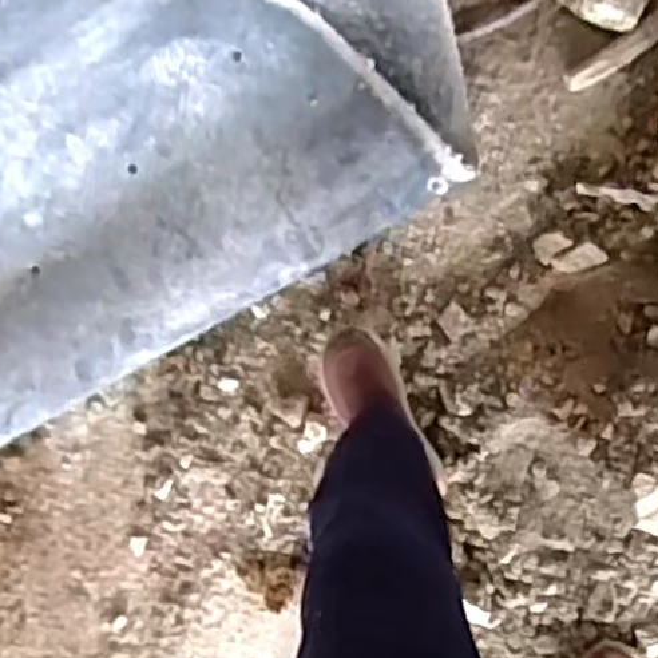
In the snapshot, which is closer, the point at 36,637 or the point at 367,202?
the point at 367,202

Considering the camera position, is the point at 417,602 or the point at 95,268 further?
the point at 95,268

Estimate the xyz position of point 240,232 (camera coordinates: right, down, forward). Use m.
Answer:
(-0.103, -0.112, 1.220)

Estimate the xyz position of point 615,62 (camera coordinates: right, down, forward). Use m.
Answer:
(0.364, -0.335, 1.250)

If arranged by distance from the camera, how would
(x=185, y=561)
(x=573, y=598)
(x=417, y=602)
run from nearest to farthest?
(x=417, y=602), (x=573, y=598), (x=185, y=561)

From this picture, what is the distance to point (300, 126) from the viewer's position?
1226 millimetres

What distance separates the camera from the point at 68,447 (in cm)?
138.6

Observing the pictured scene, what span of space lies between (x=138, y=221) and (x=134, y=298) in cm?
10.0

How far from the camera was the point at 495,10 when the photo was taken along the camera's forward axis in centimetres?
130.1

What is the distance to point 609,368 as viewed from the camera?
3.847 ft

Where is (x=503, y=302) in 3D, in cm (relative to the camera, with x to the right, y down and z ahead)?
(22.5, -3.3, 124.8)

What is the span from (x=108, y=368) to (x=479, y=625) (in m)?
0.57

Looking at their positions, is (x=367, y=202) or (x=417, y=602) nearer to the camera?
(x=417, y=602)

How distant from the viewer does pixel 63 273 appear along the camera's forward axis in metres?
1.29

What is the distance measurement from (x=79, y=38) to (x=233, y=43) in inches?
6.82

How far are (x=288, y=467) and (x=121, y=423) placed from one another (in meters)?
0.24

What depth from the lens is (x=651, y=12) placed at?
1.27 m

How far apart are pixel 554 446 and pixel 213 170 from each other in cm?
53.5

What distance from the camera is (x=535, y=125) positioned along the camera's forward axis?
4.147 feet

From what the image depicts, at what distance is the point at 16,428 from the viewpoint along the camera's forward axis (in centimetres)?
131.4

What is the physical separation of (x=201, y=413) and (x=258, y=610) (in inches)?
10.91

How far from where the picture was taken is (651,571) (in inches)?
45.13

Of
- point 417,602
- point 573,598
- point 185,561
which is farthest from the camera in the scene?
point 185,561
